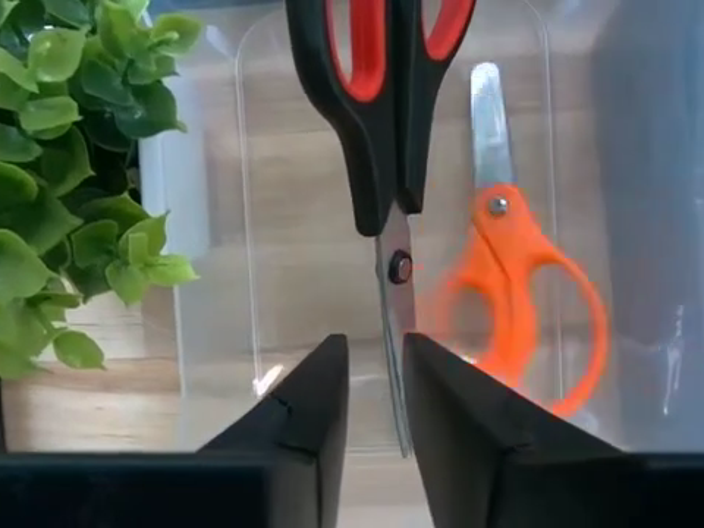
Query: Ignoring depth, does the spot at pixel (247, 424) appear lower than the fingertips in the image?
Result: yes
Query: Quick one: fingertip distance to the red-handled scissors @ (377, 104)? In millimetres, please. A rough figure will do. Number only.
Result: 59
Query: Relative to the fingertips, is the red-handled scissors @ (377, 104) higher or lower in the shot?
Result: higher
